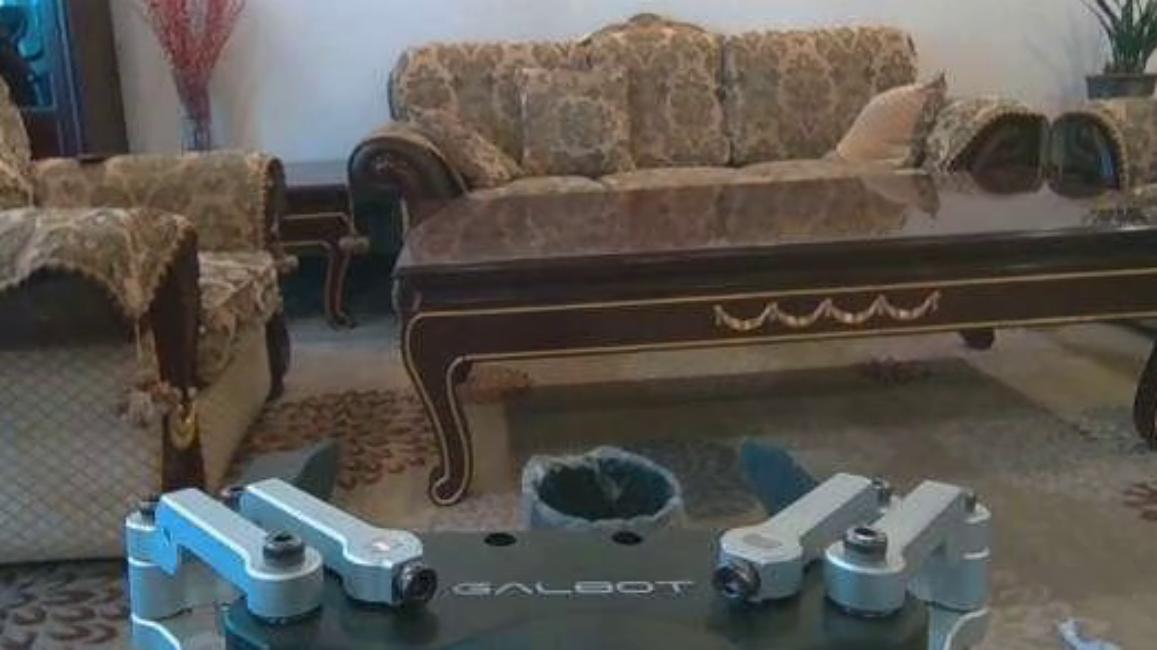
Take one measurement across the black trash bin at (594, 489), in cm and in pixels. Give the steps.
Real size ≈ 23.5 cm
Opposite edges: (522, 486), (681, 493)
Size in the image = √((681 − 522)² + (493 − 486)²) = 159 px
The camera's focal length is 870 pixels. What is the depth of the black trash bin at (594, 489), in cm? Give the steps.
Distance from the camera = focal length × real size ÷ size in the image = 870 × 23.5 ÷ 159 = 128.6 cm
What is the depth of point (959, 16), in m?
3.682
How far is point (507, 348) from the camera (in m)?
1.718
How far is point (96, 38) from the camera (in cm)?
336.6
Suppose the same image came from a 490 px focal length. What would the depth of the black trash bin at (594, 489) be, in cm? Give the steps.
Distance from the camera = focal length × real size ÷ size in the image = 490 × 23.5 ÷ 159 = 72.4 cm
